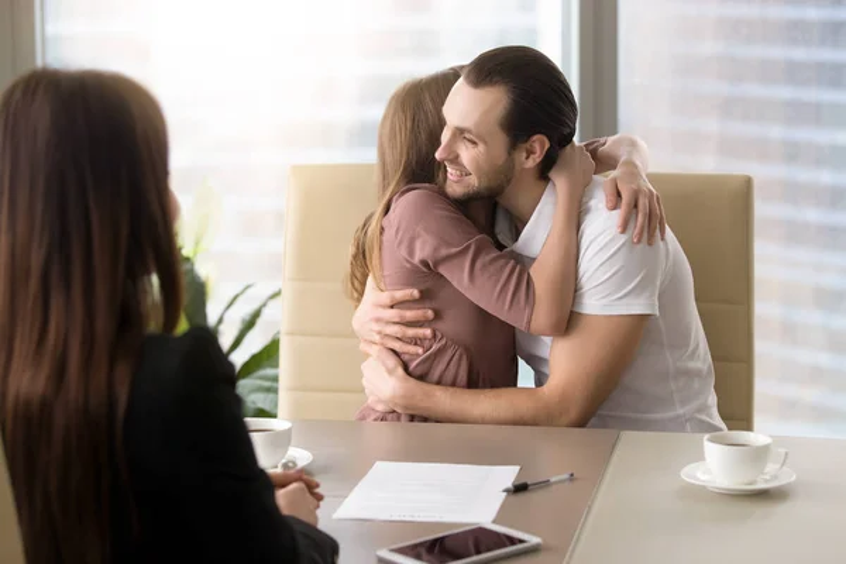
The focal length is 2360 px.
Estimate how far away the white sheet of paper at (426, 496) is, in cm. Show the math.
Endpoints: (333, 517), (519, 467)
Physical size ≈ 26.7 cm
Size in the image = √((519 − 333)² + (517 − 467)²) = 193 px
Distance from the camera = focal length × physical size / size in the image = 2360 × 26.7 / 193 = 326.5 cm
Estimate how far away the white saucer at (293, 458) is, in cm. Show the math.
Endpoints: (278, 462), (312, 461)
Physical size ≈ 5.0 cm
Size in the image = √((312 − 278)² + (462 − 461)²) = 34 px
Distance from the camera = focal length × physical size / size in the image = 2360 × 5.0 / 34 = 347.1 cm
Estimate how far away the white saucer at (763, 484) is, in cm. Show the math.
Endpoints: (679, 473), (795, 480)
Physical size ≈ 15.9 cm
Size in the image = √((795 − 679)² + (480 − 473)²) = 116 px
Distance from the camera = focal length × physical size / size in the image = 2360 × 15.9 / 116 = 323.5 cm
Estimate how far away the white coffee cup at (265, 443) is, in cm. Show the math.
Endpoints: (268, 417), (268, 470)
Physical size ≈ 7.5 cm
Size in the image = 470 − 417 = 53 px
Distance from the camera = focal length × physical size / size in the image = 2360 × 7.5 / 53 = 334.0 cm
